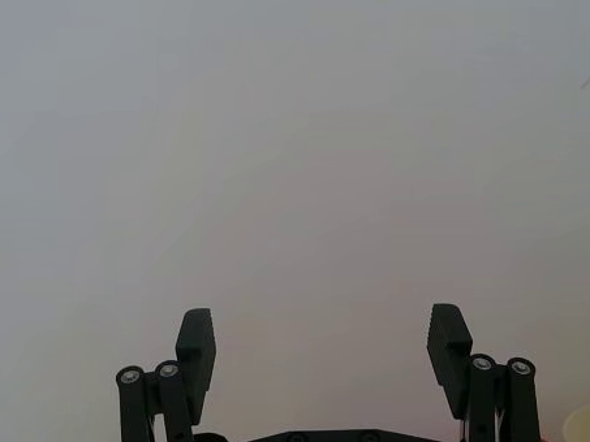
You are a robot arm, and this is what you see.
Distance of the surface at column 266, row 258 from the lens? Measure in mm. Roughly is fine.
The surface at column 266, row 258 lies at roughly 381 millimeters from the camera.

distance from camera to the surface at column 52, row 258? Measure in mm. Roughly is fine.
The surface at column 52, row 258 sits 352 millimeters from the camera.

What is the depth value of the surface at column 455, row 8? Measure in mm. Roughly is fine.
The surface at column 455, row 8 sits 370 millimeters from the camera.

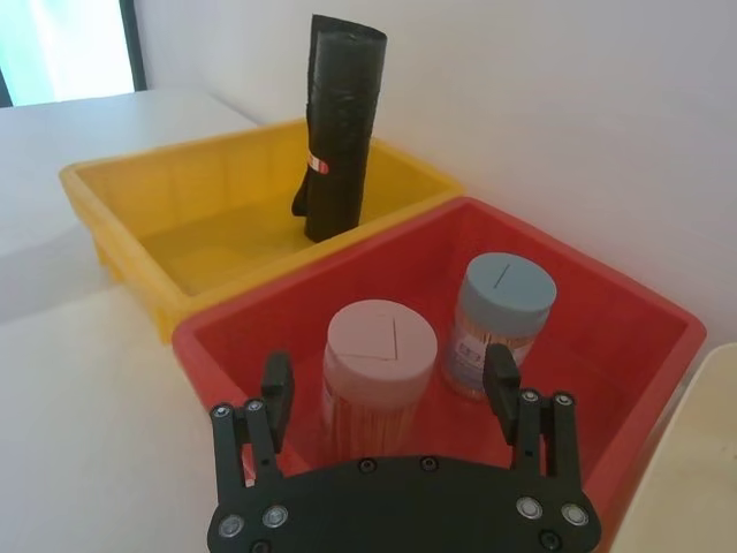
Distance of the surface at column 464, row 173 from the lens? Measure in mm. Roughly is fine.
The surface at column 464, row 173 lies at roughly 394 millimeters from the camera.

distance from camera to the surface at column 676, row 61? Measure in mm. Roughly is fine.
The surface at column 676, row 61 sits 255 millimeters from the camera.

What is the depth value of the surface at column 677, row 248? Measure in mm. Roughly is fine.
The surface at column 677, row 248 sits 291 millimeters from the camera.

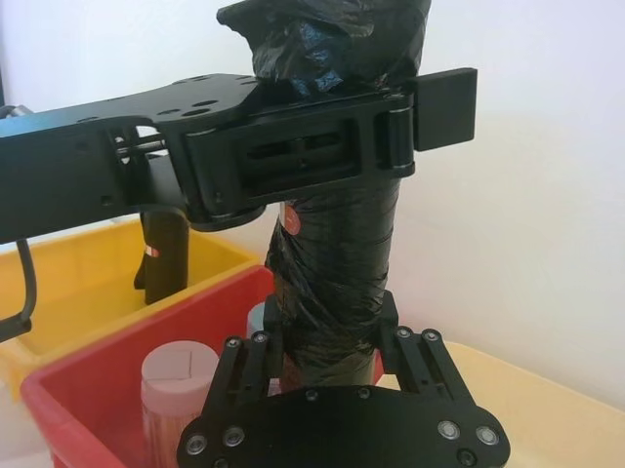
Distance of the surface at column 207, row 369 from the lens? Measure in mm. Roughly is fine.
The surface at column 207, row 369 lies at roughly 251 millimeters from the camera.

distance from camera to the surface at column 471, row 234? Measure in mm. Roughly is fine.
The surface at column 471, row 234 sits 329 millimeters from the camera.

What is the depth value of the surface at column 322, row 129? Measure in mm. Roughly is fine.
The surface at column 322, row 129 sits 102 millimeters from the camera.

